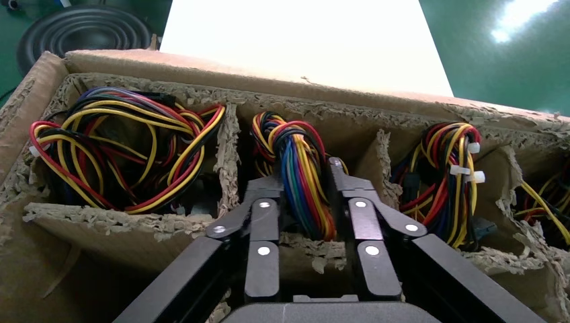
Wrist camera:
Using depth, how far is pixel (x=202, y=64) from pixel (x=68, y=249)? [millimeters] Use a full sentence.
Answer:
A straight line from pixel (x=202, y=64) to pixel (x=68, y=249) would be 132 millimeters long.
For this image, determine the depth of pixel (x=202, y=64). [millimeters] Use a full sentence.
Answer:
Pixel (x=202, y=64) has a depth from the camera of 178 millimeters.
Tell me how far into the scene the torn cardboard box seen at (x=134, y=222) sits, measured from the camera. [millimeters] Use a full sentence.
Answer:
The distance between the lens and the torn cardboard box seen at (x=134, y=222) is 142 millimeters.
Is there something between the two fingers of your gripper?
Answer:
Yes, there is something between them.
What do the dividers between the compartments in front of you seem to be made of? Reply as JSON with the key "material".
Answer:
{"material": "cardboard"}
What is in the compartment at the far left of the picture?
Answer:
It is a coiled bundle of colourful wires.
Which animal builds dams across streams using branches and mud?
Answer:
The beaver builds dams from branches and mud.
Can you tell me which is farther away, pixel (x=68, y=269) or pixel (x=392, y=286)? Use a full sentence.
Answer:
From the camera's viewpoint, the farther of pixel (x=68, y=269) and pixel (x=392, y=286) is pixel (x=68, y=269).
